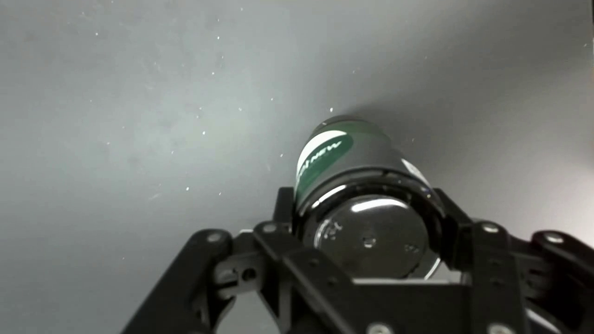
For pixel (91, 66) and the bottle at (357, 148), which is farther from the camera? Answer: pixel (91, 66)
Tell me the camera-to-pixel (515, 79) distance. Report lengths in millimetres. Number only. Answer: 278
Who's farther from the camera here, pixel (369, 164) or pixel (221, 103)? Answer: pixel (221, 103)
